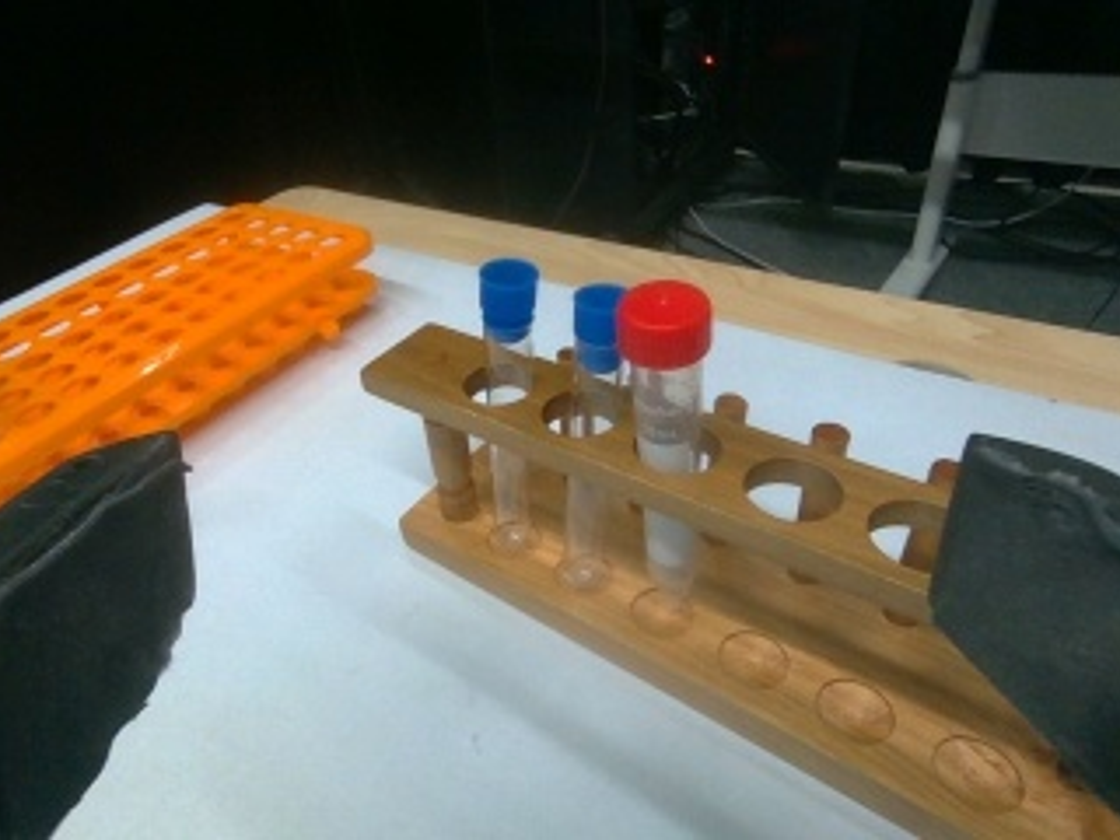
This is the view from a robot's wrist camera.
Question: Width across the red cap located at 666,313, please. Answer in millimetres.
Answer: It's about 18 millimetres across.

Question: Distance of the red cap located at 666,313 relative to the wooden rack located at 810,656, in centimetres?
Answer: Just about 12.5 centimetres.

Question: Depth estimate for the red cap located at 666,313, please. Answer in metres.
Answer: 0.164 metres, roughly.

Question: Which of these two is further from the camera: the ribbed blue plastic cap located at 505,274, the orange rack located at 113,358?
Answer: The orange rack is more distant.

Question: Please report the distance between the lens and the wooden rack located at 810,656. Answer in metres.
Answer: I'd say 0.224 metres.

